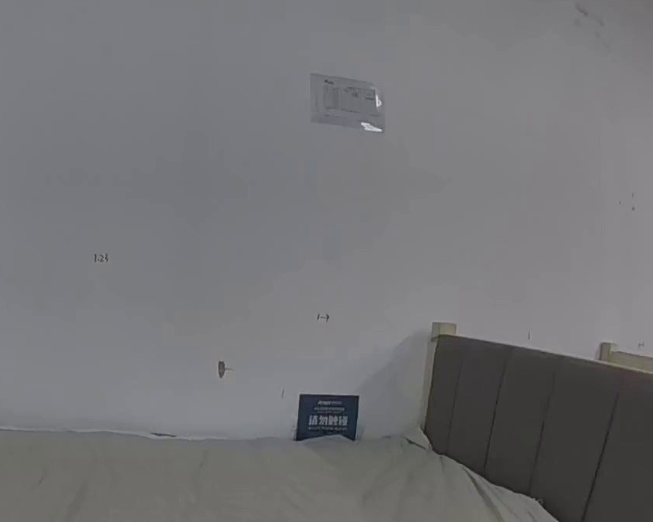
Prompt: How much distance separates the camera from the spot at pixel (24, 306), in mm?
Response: 981 mm.

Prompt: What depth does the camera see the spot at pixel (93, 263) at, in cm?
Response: 105.1 cm.

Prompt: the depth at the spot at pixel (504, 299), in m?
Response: 1.409 m.

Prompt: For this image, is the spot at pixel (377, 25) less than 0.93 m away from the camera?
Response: No.

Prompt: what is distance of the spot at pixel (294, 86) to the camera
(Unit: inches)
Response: 49.8 in.

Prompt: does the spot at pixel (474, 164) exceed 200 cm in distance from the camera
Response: No.

